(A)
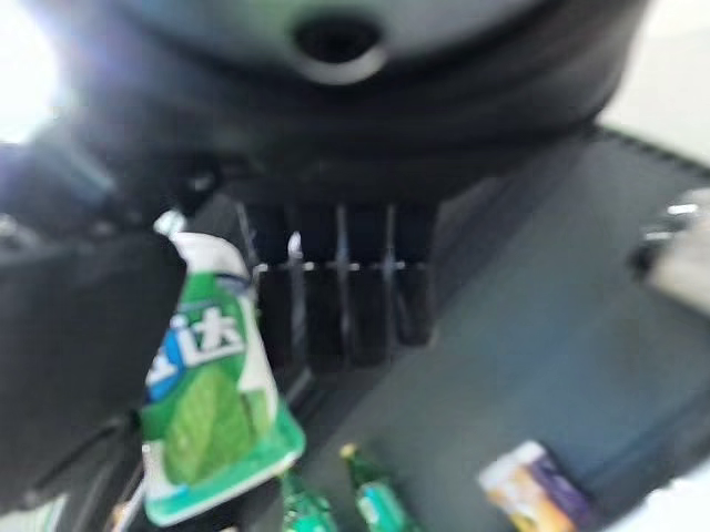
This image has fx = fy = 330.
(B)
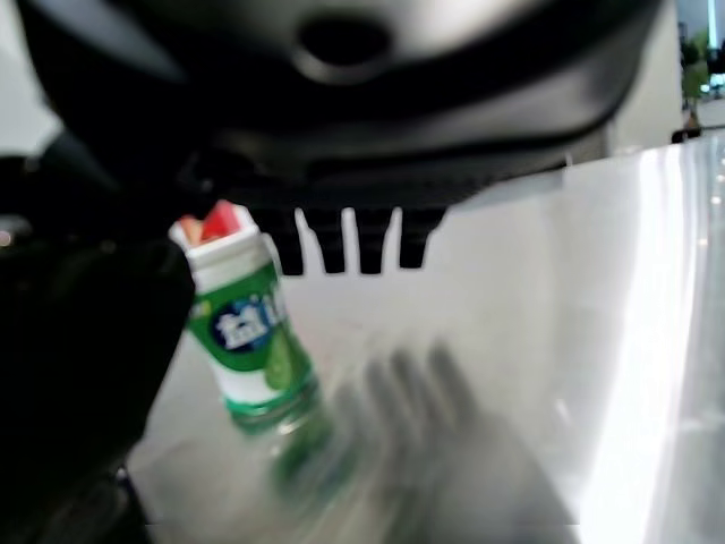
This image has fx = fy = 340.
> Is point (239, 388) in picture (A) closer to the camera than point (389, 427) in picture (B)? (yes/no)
yes
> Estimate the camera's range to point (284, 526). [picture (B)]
around 10.9cm
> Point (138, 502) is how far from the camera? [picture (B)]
around 15.0cm
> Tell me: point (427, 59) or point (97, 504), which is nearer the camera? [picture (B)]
point (427, 59)
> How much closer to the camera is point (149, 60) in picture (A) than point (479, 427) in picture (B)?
7.1cm
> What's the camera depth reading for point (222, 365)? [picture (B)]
around 16.4cm
